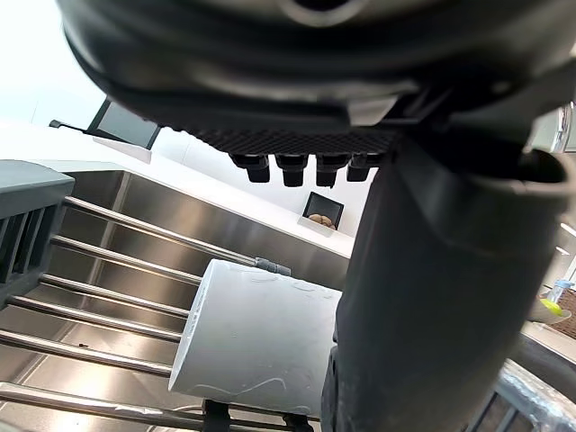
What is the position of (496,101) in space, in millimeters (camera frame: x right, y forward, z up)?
(33, 46, 22)

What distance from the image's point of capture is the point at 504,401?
0.202 metres

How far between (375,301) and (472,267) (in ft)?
0.071

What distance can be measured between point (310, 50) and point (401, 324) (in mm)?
55

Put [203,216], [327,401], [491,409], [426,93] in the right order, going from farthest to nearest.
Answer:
1. [203,216]
2. [491,409]
3. [327,401]
4. [426,93]

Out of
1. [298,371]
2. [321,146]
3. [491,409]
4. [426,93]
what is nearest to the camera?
[426,93]

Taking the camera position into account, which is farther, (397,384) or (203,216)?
(203,216)

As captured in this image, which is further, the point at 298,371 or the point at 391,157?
the point at 298,371

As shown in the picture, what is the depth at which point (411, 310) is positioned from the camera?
0.056 m

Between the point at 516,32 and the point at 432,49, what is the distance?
0.036 feet

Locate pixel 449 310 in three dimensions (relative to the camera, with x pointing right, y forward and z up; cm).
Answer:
(2.9, 5.3, -1.6)

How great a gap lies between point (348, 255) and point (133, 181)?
1.026ft

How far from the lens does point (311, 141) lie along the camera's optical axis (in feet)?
0.218

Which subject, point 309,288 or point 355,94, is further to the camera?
point 309,288

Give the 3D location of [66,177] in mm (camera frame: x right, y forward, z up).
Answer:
(-146, 164, 31)

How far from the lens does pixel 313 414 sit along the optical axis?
0.418ft

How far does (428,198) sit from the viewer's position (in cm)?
4.9

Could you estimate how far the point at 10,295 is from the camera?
0.459ft

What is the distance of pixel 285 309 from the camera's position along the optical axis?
134 mm

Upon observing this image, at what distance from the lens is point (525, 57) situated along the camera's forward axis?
4.0 centimetres

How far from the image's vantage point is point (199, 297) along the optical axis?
139 millimetres

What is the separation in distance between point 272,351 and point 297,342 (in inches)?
0.50

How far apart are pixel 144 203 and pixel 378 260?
34.6 centimetres
